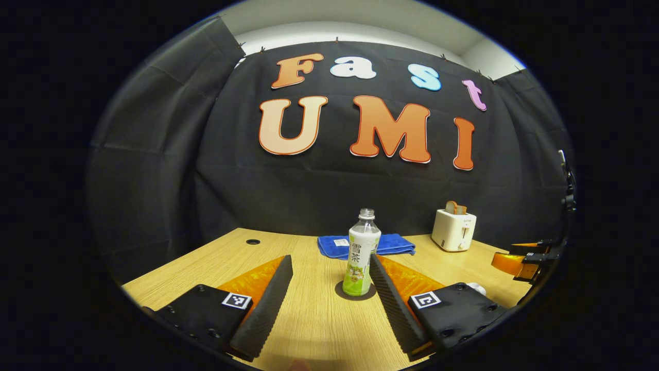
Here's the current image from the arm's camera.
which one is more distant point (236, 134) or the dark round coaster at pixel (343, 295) point (236, 134)
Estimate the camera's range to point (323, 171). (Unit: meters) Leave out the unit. 0.366
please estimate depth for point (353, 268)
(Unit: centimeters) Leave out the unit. 15.3
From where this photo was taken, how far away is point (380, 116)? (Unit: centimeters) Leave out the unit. 34.8
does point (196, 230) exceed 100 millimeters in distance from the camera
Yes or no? Yes.
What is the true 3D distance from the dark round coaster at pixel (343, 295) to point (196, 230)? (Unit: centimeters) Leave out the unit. 41.0
